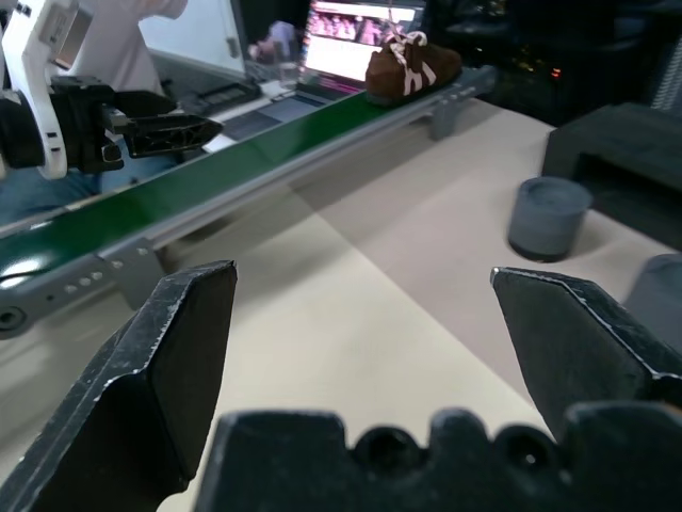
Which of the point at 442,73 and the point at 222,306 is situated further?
the point at 442,73

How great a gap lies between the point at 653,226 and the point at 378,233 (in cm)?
26.7

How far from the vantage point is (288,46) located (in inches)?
40.02

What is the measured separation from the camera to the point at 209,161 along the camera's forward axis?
0.459 metres

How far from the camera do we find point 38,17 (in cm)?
29.1

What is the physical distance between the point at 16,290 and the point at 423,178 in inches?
17.27

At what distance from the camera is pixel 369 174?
556mm

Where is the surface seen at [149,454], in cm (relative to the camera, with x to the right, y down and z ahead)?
(-2.8, 3.0, 6.3)

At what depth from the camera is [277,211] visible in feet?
1.670

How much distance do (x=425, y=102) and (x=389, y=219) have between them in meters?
0.184

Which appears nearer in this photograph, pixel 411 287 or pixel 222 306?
pixel 222 306

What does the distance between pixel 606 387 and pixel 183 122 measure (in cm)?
35.7

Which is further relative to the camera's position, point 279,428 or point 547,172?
point 547,172

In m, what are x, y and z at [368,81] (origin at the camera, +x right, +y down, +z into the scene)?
(0.042, -0.224, 0.538)

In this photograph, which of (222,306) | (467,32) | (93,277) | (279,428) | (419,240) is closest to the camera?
(279,428)

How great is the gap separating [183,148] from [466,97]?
422mm

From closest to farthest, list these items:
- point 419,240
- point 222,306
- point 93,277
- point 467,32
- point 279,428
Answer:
point 279,428
point 222,306
point 93,277
point 419,240
point 467,32

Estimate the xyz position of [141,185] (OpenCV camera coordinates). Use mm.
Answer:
(-198, -72, 426)

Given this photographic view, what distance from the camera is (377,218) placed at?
0.485m

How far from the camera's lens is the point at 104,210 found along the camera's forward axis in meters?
0.392

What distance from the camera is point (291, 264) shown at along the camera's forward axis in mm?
437

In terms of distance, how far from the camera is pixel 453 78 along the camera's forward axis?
1.925 feet

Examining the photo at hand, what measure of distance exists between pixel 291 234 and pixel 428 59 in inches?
11.77
